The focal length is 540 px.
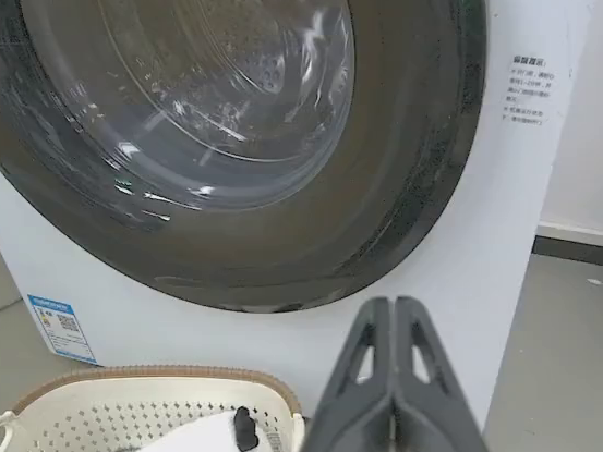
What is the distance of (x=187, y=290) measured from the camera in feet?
1.835

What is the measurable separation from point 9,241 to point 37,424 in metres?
0.229

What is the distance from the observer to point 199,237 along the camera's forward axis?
1.739 ft

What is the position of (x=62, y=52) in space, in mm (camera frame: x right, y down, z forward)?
(-217, -158, 546)

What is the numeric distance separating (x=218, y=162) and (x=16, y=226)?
272 millimetres

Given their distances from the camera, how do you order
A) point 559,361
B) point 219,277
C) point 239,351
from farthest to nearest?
point 559,361
point 239,351
point 219,277

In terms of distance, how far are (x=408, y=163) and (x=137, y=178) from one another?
29.2cm

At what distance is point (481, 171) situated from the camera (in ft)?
1.359

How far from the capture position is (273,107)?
1.697 feet

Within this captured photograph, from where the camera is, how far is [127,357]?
0.740 m

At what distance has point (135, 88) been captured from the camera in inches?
22.27

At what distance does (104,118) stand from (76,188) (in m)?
0.075

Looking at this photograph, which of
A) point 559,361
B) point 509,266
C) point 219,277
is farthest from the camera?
point 559,361

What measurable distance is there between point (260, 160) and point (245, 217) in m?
0.063

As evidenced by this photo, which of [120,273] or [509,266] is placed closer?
[509,266]

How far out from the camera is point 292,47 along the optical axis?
0.480 meters

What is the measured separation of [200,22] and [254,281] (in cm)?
23.4

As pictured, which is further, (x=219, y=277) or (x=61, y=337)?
(x=61, y=337)

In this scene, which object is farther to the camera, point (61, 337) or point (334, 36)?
point (61, 337)

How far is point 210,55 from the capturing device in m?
0.519

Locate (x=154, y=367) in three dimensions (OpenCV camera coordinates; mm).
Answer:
(-159, 155, 599)

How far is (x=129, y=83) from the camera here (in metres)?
0.565

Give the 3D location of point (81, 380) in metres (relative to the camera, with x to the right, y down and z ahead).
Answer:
(-0.235, 0.168, 0.600)
